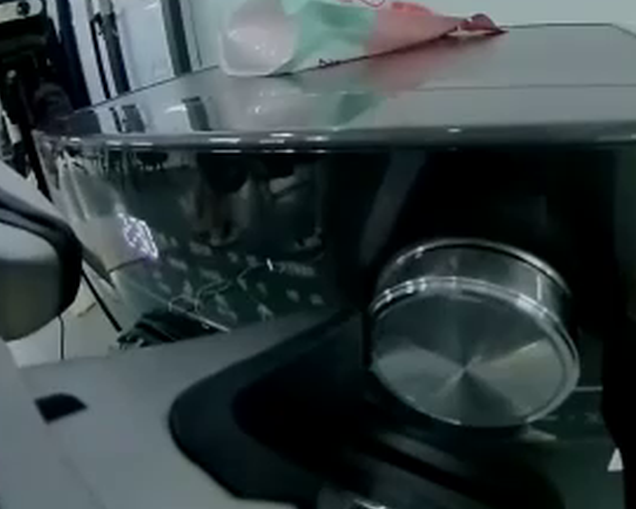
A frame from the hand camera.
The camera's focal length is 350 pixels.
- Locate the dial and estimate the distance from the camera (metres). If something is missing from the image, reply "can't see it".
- (472, 334), 0.09 m
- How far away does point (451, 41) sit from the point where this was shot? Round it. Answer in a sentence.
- I'd estimate 0.28 m.
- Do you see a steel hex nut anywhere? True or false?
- false
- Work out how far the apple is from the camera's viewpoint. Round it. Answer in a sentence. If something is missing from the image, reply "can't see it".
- can't see it
